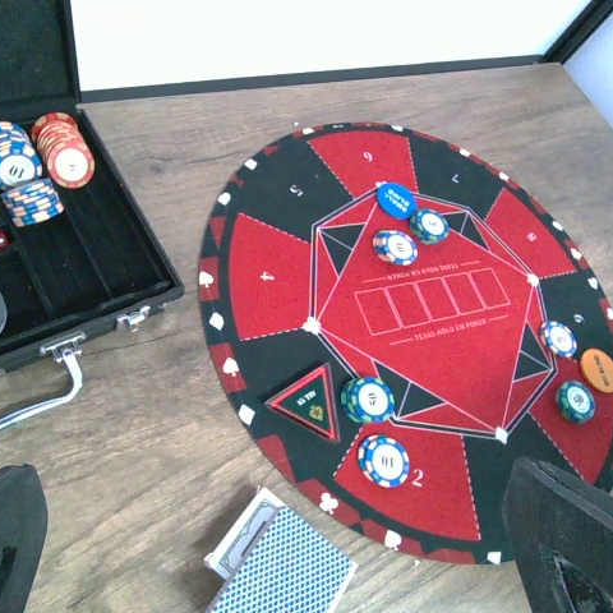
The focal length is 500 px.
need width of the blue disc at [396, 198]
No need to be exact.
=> 5 centimetres
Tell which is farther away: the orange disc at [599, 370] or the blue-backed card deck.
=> The orange disc
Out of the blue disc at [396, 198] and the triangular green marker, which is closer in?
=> The triangular green marker
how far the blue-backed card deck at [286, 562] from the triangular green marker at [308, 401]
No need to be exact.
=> 13 centimetres
